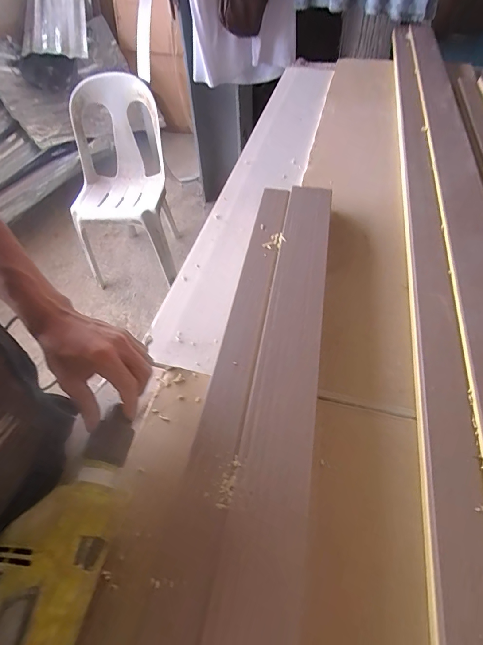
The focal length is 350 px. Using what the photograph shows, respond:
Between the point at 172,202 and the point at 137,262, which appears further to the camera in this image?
the point at 172,202

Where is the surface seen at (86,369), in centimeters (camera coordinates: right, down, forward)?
(-14.6, 4.5, 32.6)

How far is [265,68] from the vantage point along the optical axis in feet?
6.018

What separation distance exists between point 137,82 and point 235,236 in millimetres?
1415

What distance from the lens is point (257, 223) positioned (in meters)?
0.563

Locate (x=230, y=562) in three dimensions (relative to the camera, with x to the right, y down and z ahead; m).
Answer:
(-0.010, 0.214, 0.308)

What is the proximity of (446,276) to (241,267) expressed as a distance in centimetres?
29.5

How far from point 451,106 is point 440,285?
22.31 inches

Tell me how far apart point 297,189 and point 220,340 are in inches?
12.45

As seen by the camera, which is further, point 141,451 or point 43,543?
point 141,451

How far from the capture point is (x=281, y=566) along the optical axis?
306mm

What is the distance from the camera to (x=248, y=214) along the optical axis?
0.600 metres

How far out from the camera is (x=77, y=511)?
0.911 feet

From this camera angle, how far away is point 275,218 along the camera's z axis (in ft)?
1.835

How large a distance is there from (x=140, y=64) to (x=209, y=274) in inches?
59.45

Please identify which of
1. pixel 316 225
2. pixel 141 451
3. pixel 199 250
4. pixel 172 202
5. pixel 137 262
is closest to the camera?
pixel 141 451

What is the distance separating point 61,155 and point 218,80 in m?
1.319

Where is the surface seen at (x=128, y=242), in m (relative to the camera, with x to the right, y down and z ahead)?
(-0.682, -0.481, 2.090)

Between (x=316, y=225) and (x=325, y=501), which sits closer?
(x=325, y=501)

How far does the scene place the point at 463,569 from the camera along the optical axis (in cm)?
28.0

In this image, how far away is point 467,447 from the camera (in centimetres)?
33.8

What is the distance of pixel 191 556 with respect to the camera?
31.0 cm

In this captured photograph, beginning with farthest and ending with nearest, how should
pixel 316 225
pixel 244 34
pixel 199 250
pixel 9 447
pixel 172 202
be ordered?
pixel 172 202 > pixel 244 34 > pixel 199 250 > pixel 316 225 > pixel 9 447
